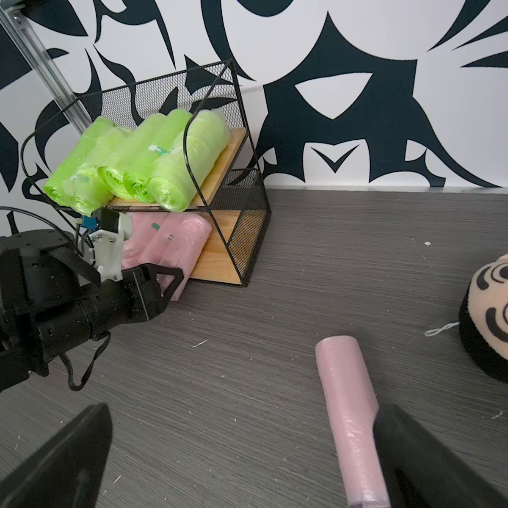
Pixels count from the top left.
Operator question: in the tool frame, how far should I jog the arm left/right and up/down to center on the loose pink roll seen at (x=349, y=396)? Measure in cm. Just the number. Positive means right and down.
[9.9, 15.4]
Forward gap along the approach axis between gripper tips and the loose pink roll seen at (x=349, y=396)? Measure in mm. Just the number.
133
